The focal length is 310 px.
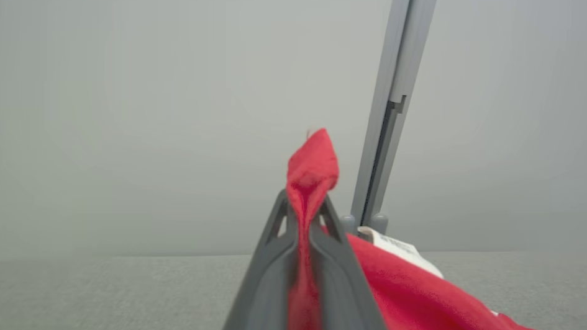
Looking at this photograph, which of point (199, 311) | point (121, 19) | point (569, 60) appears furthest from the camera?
point (569, 60)

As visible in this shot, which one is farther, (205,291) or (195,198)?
(195,198)

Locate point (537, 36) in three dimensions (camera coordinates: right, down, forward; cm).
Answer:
(42.9, -22.7, 50.6)

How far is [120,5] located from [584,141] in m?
0.901

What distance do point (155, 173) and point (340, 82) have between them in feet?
1.239

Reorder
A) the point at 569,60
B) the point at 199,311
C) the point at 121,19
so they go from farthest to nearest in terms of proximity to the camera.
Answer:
the point at 569,60, the point at 121,19, the point at 199,311

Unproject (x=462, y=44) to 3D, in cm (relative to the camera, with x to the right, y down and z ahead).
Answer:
(29.2, -20.8, 51.1)

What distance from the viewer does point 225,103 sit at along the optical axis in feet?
1.738

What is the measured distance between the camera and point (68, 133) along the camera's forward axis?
529mm

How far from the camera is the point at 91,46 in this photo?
476mm

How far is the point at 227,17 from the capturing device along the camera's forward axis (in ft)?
1.543

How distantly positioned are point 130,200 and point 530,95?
2.612 ft

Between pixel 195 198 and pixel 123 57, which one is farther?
pixel 195 198

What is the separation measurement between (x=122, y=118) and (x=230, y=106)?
0.185 m

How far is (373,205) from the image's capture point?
0.645 meters

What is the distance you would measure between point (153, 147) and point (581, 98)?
0.827 metres

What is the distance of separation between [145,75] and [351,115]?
35.1 centimetres

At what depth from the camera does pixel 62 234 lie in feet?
1.988

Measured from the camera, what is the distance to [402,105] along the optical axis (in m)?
0.554

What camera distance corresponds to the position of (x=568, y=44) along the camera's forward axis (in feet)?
1.673

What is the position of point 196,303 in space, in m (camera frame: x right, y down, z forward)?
(-0.089, 0.129, 0.281)

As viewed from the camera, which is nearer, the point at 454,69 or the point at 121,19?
the point at 121,19

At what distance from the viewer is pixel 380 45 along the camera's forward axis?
1.649ft
